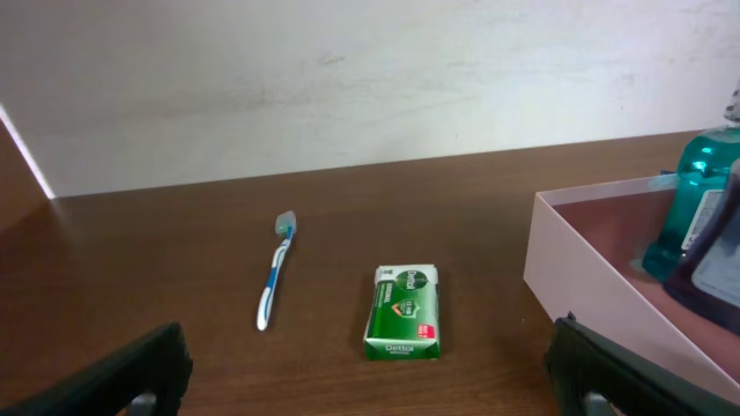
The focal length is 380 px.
- If x runs from the photo's left edge rightward, is the toothbrush seen at x=286, y=225's x minus the green packet seen at x=401, y=331's x negative?
= yes
- Would a sideways shift to the camera's right take the gripper toward or away from the teal mouthwash bottle seen at x=712, y=149?
= toward
- Viewed from the camera, which direction does the toothbrush seen at x=286, y=225 move if it trades places with the teal mouthwash bottle seen at x=712, y=149: left or right?
= right
- With y growing downward, would a filter keeping objects whose y is greater than the y of the teal mouthwash bottle seen at x=712, y=149 keep the green packet seen at x=401, y=331?
= yes
- In 'the green packet seen at x=401, y=331 is ___ the camera than the toothbrush seen at x=286, y=225', which phrase, farther from or closer to, would make the sentence right?
= closer to
